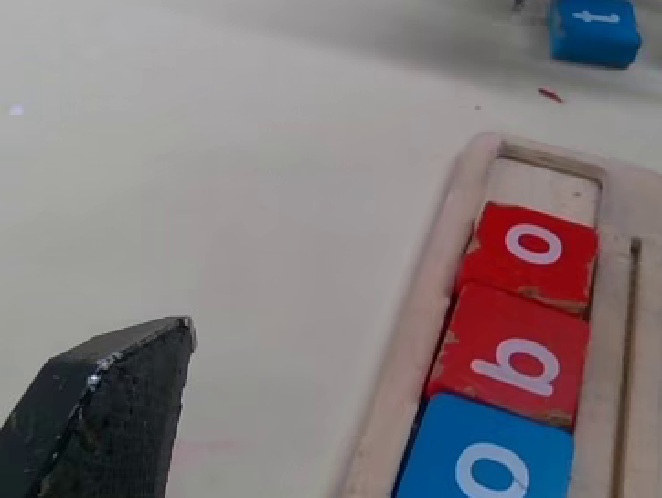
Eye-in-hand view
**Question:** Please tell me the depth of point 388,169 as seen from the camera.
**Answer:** 0.210m.

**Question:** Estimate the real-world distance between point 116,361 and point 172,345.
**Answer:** 0.020m.

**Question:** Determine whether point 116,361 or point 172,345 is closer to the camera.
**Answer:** Point 116,361.

